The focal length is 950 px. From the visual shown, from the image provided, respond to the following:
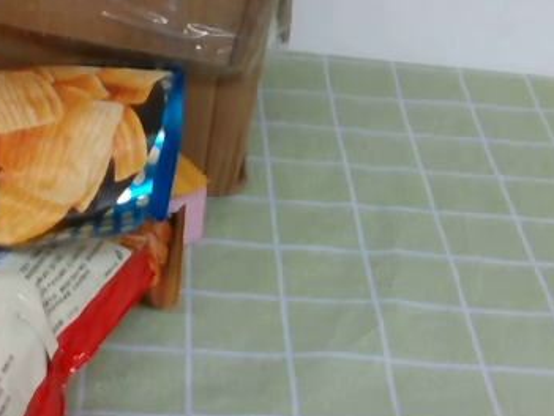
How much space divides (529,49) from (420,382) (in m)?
0.337

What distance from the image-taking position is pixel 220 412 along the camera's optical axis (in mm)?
426

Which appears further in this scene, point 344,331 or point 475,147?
point 475,147

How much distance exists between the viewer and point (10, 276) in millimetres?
370

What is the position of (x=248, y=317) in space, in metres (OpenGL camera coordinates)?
(-0.014, -0.055, -0.476)

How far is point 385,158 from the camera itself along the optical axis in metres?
0.613

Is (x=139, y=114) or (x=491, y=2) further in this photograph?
(x=491, y=2)

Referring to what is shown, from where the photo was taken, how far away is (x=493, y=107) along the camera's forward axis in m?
0.688

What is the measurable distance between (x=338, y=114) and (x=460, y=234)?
0.431 ft

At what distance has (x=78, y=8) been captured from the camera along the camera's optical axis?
1.473 feet

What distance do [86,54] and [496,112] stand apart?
0.329 m

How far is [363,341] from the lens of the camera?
478 mm

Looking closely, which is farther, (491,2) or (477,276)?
(491,2)

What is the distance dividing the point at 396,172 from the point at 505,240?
80 millimetres

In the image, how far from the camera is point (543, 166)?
63.9 cm

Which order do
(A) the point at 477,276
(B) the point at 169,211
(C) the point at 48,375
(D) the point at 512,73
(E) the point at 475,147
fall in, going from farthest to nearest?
(D) the point at 512,73, (E) the point at 475,147, (A) the point at 477,276, (B) the point at 169,211, (C) the point at 48,375

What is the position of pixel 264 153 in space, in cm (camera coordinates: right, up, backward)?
(-0.8, 3.4, -59.4)

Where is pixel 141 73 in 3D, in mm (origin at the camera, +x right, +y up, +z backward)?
(-62, 62, -437)

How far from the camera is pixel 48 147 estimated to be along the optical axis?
0.388 m

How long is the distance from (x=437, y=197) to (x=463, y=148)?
65 mm

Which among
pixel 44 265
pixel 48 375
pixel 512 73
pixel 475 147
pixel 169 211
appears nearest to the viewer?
pixel 48 375

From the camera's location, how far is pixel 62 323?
379 millimetres

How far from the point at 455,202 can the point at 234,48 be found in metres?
0.192
